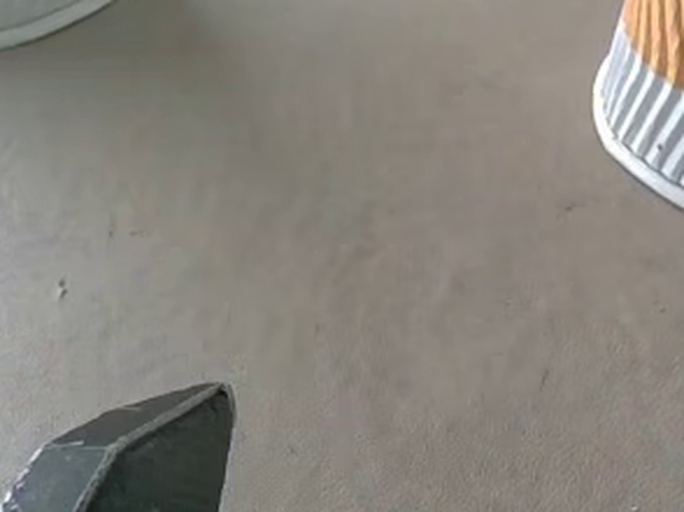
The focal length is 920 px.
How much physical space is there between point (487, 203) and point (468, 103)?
2.7 cm

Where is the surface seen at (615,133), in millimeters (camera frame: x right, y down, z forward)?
(49, -22, 164)

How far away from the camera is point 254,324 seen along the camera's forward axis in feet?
0.457

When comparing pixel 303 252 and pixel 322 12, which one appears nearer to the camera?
pixel 303 252

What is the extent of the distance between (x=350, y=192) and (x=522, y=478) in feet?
0.200

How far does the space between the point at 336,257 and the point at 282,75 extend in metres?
0.049

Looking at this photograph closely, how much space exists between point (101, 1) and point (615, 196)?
0.118 meters

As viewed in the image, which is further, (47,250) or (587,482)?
(47,250)

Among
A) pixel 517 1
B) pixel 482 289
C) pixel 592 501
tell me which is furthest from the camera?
pixel 517 1

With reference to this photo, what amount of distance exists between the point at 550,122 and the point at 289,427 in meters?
0.077

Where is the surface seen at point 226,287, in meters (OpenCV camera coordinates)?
(-0.017, 0.005, 0.145)

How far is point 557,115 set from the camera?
16.9 centimetres

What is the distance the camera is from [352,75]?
18.0 centimetres

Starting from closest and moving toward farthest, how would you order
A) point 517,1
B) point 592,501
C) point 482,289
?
point 592,501 → point 482,289 → point 517,1

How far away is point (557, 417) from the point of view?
12.3 centimetres

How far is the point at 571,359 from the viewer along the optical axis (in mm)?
130

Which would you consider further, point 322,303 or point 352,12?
point 352,12

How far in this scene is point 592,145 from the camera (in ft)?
0.532

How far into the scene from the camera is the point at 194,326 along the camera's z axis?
0.459 feet

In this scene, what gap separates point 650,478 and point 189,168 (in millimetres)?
94

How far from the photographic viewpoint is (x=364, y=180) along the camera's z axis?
0.523ft

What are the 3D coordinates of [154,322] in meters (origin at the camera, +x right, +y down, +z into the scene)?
(-0.027, 0.010, 0.141)

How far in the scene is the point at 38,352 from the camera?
139mm
